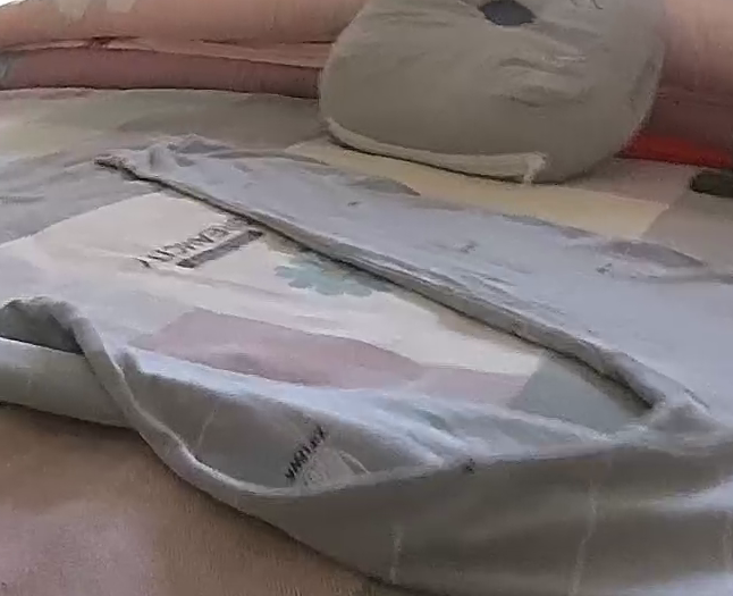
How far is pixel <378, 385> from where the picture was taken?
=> 34.0 centimetres
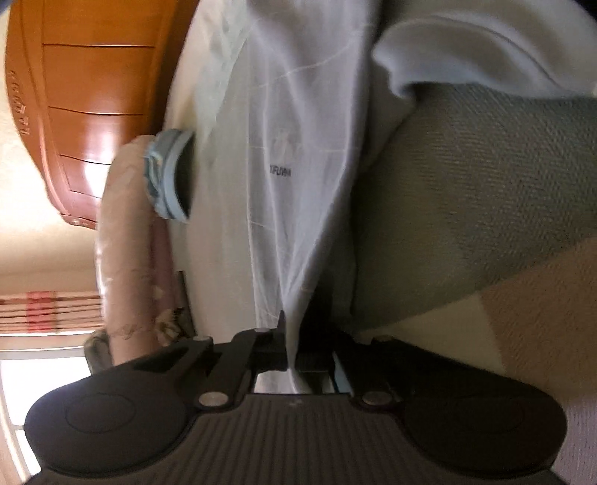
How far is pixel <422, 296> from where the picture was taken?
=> 8.2 centimetres
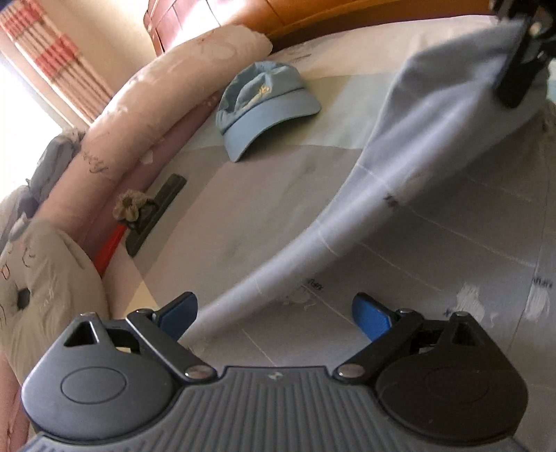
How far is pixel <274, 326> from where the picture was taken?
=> 17.4 centimetres
